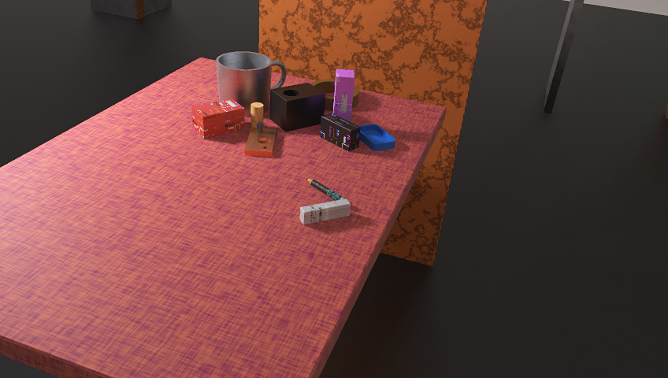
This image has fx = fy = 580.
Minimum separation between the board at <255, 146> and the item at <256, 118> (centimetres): 0.8
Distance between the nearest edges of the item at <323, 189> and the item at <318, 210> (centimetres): 0.5
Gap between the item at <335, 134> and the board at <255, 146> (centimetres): 7.3
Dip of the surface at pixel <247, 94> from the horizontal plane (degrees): 87
